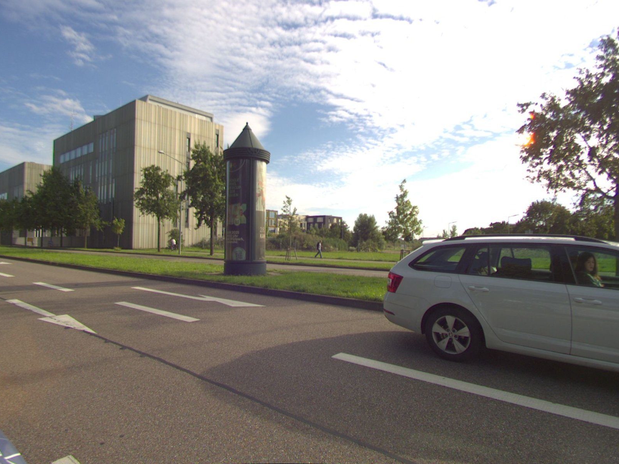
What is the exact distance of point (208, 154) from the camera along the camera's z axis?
115 feet

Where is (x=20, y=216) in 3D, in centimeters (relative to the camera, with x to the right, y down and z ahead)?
(-5614, -297, 7173)

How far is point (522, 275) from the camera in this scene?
482cm

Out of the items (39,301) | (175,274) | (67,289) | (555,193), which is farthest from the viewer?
(555,193)

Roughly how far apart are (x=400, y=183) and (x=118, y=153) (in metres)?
55.6

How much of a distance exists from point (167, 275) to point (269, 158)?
5.35m

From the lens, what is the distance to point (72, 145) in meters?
76.7

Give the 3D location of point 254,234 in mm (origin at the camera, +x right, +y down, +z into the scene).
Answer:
(-1920, 67, 13303)

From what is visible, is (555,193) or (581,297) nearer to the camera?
(581,297)

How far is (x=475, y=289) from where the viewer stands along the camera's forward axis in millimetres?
4489

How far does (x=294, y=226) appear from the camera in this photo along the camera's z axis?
2956cm

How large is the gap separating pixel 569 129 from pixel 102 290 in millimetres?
20181

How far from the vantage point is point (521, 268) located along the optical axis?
16.2ft

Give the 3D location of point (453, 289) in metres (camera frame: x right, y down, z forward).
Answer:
(1.68, 0.65, 4.64)

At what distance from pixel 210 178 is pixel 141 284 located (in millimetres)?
23357

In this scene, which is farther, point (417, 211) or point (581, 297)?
point (417, 211)

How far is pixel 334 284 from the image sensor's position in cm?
1061

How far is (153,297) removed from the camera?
9394 millimetres

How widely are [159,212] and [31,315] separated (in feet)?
113

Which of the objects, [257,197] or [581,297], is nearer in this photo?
[581,297]

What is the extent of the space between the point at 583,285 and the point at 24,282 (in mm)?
14989

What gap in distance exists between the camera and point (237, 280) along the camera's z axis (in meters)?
11.1

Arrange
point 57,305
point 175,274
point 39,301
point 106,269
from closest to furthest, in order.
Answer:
point 57,305 < point 39,301 < point 175,274 < point 106,269
